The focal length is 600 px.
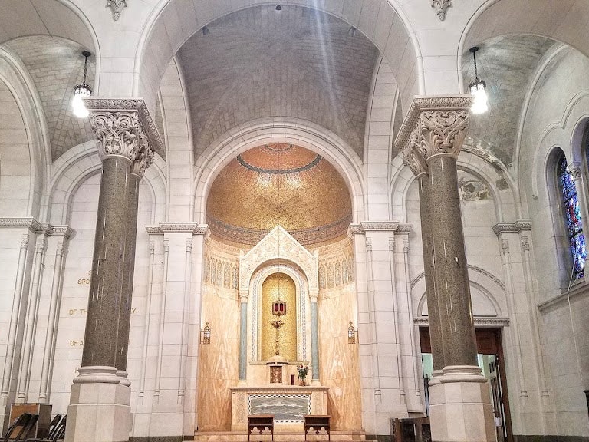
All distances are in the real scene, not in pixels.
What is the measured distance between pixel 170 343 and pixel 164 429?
1891mm

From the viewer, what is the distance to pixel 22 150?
1466 centimetres

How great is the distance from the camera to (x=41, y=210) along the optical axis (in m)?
15.0

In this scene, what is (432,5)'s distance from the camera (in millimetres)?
9639

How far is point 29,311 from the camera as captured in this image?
14.2 metres

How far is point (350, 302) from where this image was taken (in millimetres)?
17147

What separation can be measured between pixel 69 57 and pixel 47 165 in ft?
10.1

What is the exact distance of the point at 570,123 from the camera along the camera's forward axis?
43.1 ft

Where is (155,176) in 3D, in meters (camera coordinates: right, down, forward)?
(-3.69, -1.17, 15.82)

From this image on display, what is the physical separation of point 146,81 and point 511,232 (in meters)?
9.92

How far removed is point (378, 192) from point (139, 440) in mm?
8236

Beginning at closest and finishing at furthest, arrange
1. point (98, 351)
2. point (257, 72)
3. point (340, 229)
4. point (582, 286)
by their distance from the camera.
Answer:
point (98, 351), point (582, 286), point (257, 72), point (340, 229)

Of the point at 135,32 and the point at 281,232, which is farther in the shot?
the point at 281,232

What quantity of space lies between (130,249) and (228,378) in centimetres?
919

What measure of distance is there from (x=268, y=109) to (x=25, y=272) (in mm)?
7282

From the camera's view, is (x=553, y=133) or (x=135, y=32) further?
(x=553, y=133)

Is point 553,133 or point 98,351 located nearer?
point 98,351

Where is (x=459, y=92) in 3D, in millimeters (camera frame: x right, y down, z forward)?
(2503, -1956, 9142)

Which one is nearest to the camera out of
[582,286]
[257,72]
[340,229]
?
[582,286]

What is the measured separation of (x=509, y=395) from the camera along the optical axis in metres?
14.2

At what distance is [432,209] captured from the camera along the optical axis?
29.1 feet

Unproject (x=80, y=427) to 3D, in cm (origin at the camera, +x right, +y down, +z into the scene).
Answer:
(-274, 265, 763)

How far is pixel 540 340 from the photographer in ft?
46.6
